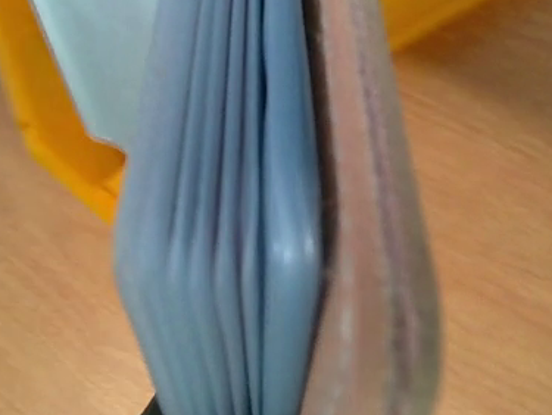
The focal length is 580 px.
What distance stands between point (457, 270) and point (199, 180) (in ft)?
0.86

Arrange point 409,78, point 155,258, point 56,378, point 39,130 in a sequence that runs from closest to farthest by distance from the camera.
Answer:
point 155,258 < point 39,130 < point 409,78 < point 56,378

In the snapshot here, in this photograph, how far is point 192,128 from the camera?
60 mm

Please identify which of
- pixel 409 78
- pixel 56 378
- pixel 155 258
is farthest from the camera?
pixel 56 378

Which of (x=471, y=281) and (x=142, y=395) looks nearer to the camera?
(x=471, y=281)

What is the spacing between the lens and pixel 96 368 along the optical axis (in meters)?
0.34

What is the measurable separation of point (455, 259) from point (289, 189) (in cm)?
26.1

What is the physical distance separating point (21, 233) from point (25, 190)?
2.8 centimetres

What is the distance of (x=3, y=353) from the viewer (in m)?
0.36

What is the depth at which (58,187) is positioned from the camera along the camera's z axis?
366 millimetres

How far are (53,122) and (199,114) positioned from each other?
266 millimetres

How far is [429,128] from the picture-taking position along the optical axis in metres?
0.31

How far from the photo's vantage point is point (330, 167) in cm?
6.1

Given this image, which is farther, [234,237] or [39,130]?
[39,130]

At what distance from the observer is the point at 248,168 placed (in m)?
0.06

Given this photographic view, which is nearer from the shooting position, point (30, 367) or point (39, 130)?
point (39, 130)

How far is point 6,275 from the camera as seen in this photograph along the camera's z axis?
367 millimetres

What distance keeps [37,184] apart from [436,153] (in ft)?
0.81

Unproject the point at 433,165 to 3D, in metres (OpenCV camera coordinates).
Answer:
(0.083, -0.023, 0.309)

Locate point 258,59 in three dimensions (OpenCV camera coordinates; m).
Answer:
(-0.002, -0.016, 0.063)

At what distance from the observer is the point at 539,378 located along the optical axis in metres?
0.28

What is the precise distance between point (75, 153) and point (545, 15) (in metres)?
0.26

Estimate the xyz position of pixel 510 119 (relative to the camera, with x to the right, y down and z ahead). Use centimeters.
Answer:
(12.2, -4.6, 30.3)
